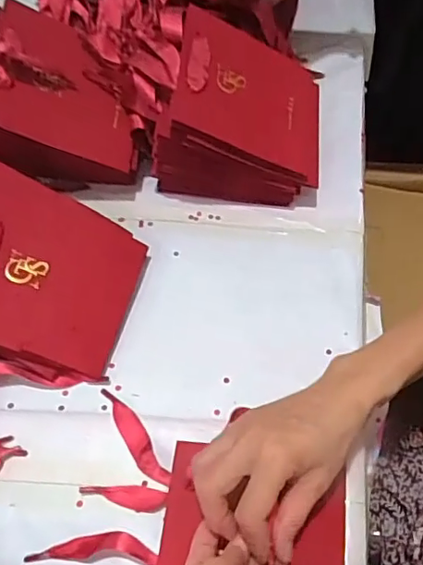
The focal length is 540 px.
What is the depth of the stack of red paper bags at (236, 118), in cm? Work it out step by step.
Edges: (207, 10), (207, 199)
Actual size ≈ 19.1 cm
Size in the image = 199 - 10 = 189 px
Distance from the camera = focal length * actual size / size in the image = 540 * 19.1 / 189 = 54.6 cm
